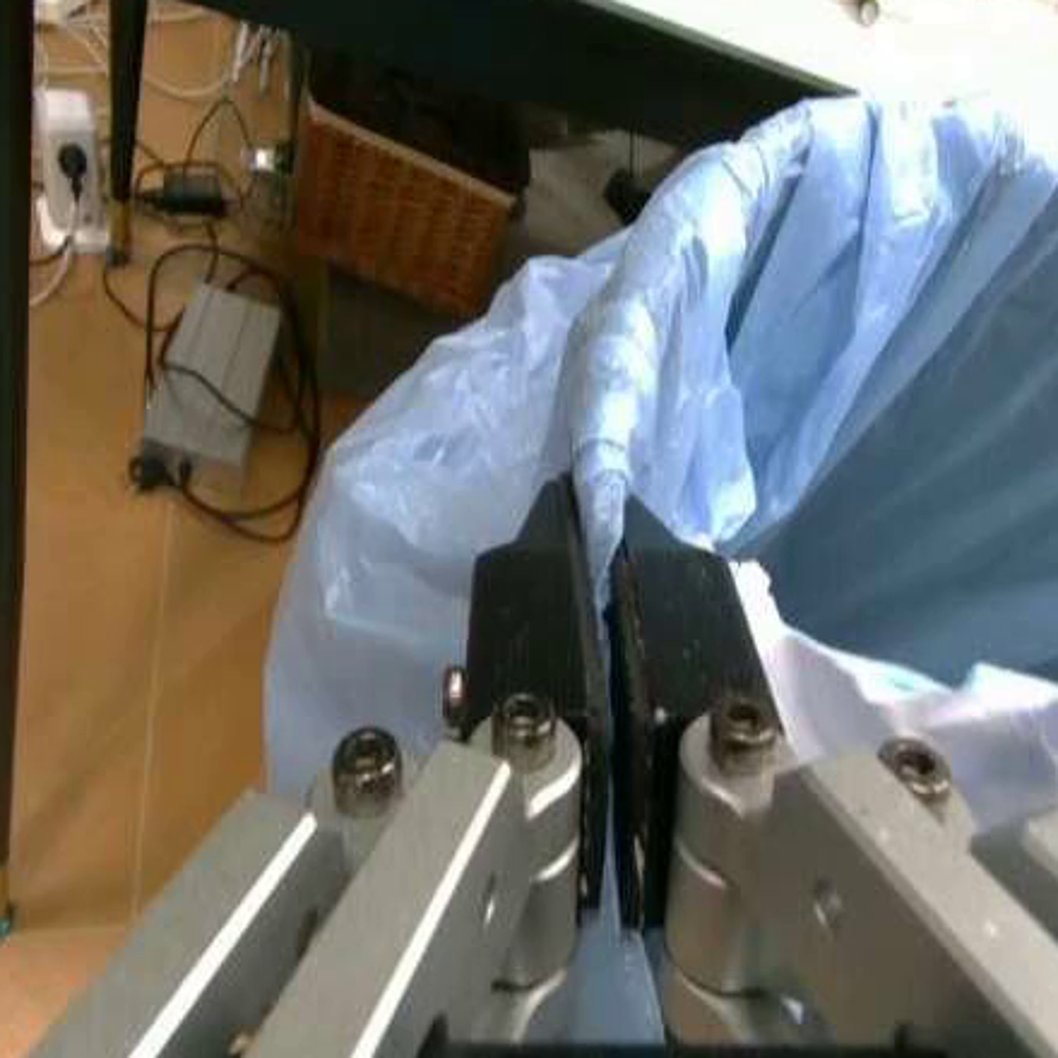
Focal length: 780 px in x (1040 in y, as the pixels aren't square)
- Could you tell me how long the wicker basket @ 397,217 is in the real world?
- ~11.5 inches.
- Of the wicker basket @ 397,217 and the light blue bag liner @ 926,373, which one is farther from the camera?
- The wicker basket.
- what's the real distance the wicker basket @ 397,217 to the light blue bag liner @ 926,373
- ~38.4 inches.
